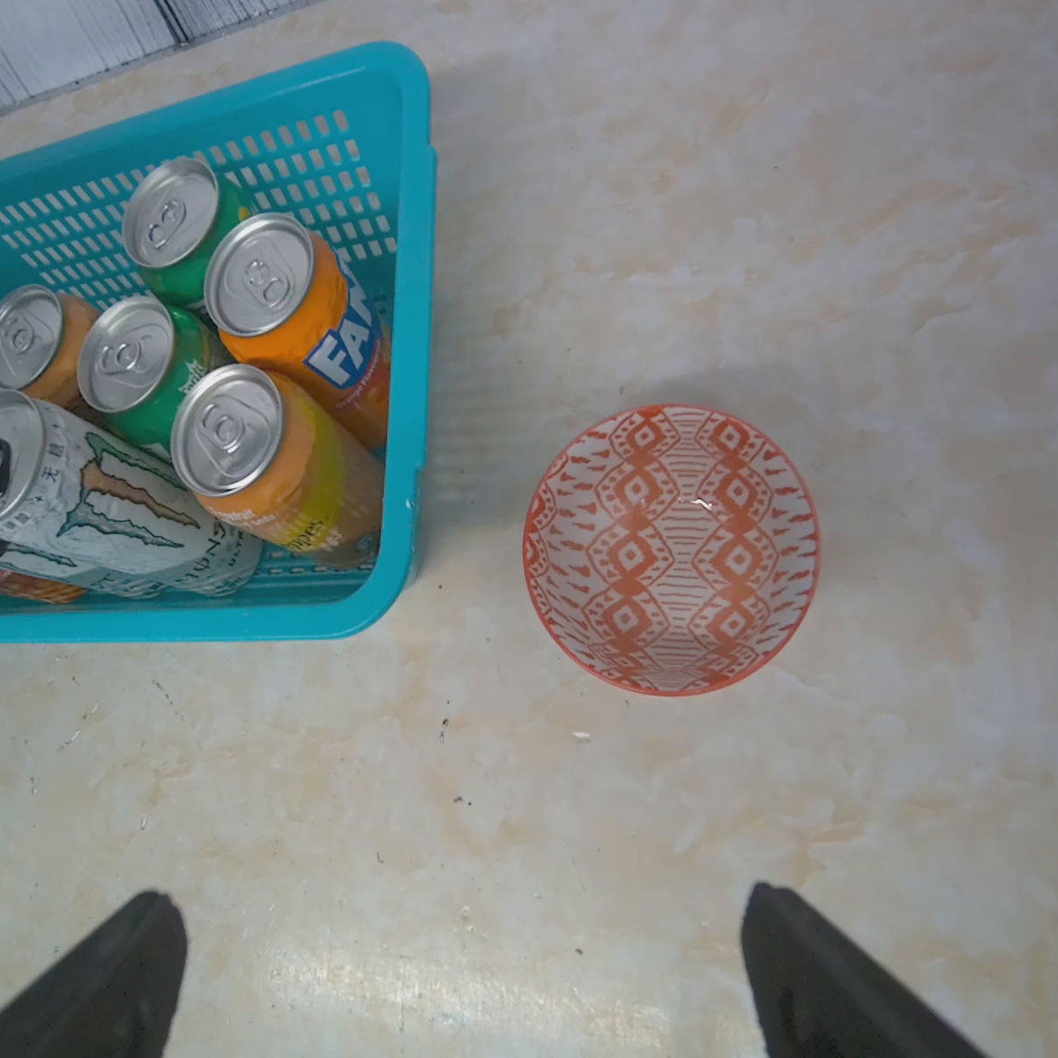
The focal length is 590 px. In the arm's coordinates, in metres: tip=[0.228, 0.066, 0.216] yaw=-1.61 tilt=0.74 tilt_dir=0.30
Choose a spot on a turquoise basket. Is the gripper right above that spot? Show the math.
Turquoise basket: pixel (406, 366)
Spot straight below the gripper: (593, 772)
Offset right in the picture ≈ -0.056 m
Offset up in the picture ≈ 0.151 m
Picture right, in the arm's axes = (cos(yaw), sin(yaw)) = (cos(-1.61), sin(-1.61)) = (-0.039, -0.999)
Picture up, in the arm's axes = (-sin(yaw), cos(yaw)) = (0.999, -0.039)
Move = offset right × picture right + offset up × picture up = -0.056 × (-0.039, -0.999) + 0.151 × (0.999, -0.039) = (0.153, 0.050) m
Target = tip + move = (0.228, 0.066) + (0.153, 0.050) = (0.381, 0.116) m
Distance to move = √(0.153² + 0.050²) = 0.161 m
Lined up (within 0.02 m)? 0.161 ≥ 0.02, so no
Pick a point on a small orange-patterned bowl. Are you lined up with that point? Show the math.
Small orange-patterned bowl: pixel (666, 549)
Spot straight below the gripper: (593, 772)
Offset right in the picture ≈ 0.040 m
Offset up in the picture ≈ 0.098 m
Picture right, in the arm's axes = (cos(yaw), sin(yaw)) = (cos(-1.61), sin(-1.61)) = (-0.039, -0.999)
Picture up, in the arm's axes = (-sin(yaw), cos(yaw)) = (0.999, -0.039)
Move = offset right × picture right + offset up × picture up = 0.040 × (-0.039, -0.999) + 0.098 × (0.999, -0.039) = (0.096, -0.044) m
Target = tip + move = (0.228, 0.066) + (0.096, -0.044) = (0.324, 0.022) m
Distance to move = √(0.096² + (-0.044)²) = 0.106 m
Lined up (within 0.02 m)? 0.106 ≥ 0.02, so no
